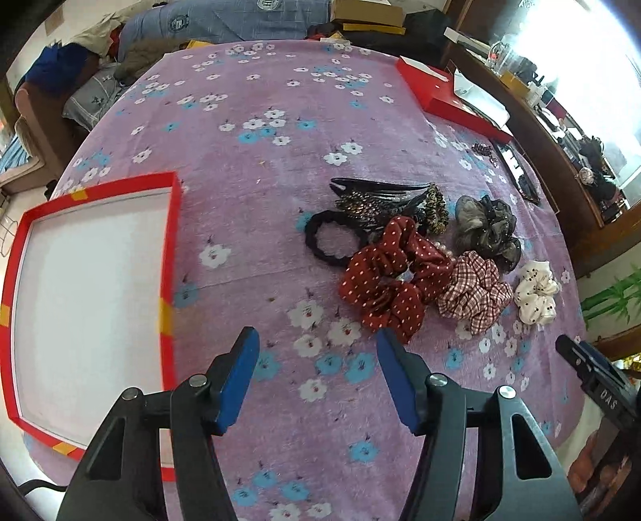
### Now determine: the red dotted scrunchie at pixel (395, 277) or the closed red box at pixel (437, 96), which is farther from the camera?
the closed red box

### The grey gauzy scrunchie at pixel (487, 231) is how far from the camera? Round it. Say it as you would aloud.
twenty-one centimetres

### Say the depth of the purple flowered cloth at pixel (248, 209). Round it. Say it as you would aloud.
twenty-two centimetres

### How far off is the open red box at pixel (170, 257) from whoever took this picture? Round it. Say it as you would aloud.
eighteen centimetres

### The dark hair clip at pixel (381, 190) from the purple flowered cloth at pixel (248, 209), distance? Round it. Say it as you would aloud.
twelve centimetres

### Give me the range from the camera to the dark hair clip at pixel (381, 190). Round it. Say it as you would aloud.
twenty-one centimetres

